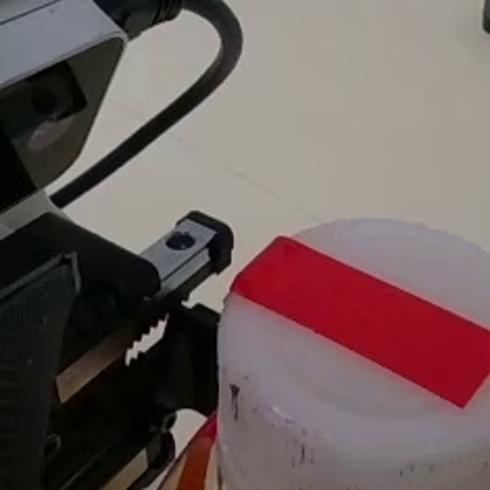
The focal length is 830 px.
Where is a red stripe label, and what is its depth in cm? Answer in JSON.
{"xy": [413, 336], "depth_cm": 9.3}
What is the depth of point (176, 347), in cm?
16.8
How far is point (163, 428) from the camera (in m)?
0.176
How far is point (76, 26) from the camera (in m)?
0.123
